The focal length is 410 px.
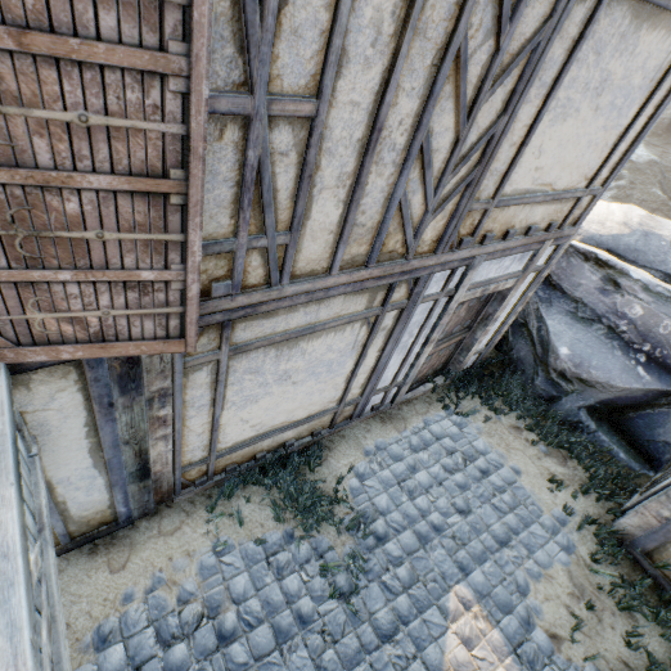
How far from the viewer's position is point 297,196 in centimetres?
269

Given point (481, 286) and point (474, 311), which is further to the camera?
point (474, 311)

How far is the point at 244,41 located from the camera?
6.11ft

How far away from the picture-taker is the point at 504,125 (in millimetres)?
3322

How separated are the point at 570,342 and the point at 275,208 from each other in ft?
20.3

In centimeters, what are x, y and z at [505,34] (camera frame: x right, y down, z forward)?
(113, -201, 267)

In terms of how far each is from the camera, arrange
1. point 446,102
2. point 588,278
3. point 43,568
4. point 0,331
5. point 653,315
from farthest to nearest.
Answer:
point 588,278
point 653,315
point 446,102
point 43,568
point 0,331

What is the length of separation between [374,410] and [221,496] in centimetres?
249

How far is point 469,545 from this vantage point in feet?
18.0

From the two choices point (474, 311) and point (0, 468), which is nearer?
point (0, 468)

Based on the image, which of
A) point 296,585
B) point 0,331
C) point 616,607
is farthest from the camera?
point 616,607

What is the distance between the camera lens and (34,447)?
269 cm

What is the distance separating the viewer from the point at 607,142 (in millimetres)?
4528

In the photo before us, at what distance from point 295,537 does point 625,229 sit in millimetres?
7758

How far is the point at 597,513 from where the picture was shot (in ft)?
20.8

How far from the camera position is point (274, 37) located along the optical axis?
6.32 feet

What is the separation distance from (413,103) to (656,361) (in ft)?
20.7

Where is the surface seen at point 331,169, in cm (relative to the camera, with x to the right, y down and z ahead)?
(-4, -113, 270)

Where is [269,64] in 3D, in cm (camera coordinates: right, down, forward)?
(-34, -137, 197)

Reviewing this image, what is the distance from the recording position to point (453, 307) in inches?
205

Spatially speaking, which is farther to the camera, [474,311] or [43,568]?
[474,311]

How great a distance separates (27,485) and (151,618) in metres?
2.50

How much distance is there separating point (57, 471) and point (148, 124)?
303 centimetres
